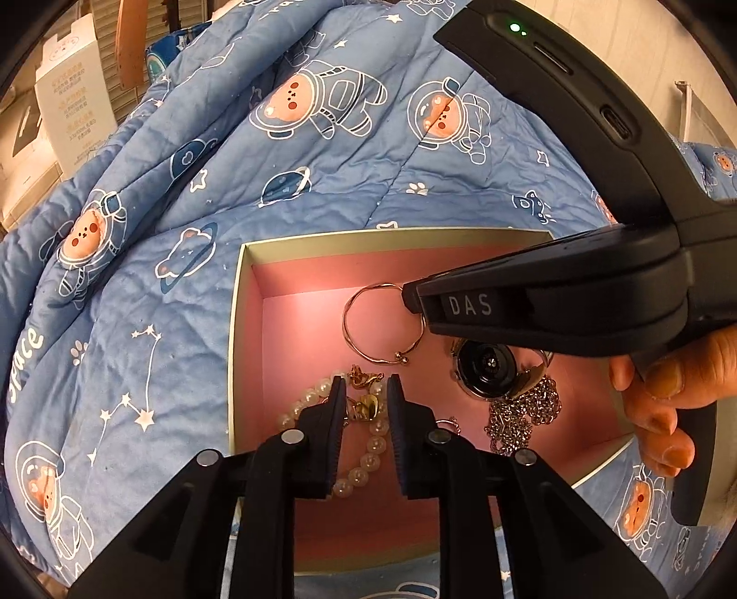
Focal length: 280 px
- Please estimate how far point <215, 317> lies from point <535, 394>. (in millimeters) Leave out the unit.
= 205
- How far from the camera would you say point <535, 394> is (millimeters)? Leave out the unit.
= 147
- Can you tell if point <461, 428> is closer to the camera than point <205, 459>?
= Nope
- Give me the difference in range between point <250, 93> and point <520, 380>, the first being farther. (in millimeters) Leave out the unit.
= 45
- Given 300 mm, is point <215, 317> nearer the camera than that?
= Yep
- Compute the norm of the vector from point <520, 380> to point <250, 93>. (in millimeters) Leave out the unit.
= 326
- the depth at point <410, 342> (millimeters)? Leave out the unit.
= 165
